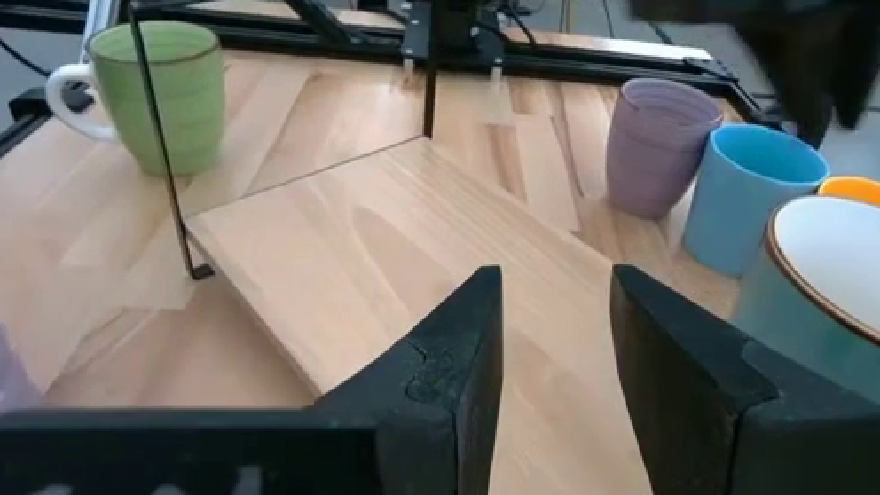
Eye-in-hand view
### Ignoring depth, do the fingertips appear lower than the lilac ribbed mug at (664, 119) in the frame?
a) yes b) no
a

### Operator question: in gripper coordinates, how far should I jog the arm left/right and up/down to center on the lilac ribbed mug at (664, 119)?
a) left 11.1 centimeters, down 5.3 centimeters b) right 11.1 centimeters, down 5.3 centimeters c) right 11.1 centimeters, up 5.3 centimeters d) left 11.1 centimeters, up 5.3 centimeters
b

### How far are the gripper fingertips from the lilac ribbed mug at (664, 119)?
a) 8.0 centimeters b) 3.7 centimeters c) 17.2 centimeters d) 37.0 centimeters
d

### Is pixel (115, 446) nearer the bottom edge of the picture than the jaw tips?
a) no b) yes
b

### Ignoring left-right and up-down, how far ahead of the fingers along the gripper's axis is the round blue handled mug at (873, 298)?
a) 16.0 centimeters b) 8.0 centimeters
b

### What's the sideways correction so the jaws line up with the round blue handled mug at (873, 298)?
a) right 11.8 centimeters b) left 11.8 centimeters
a

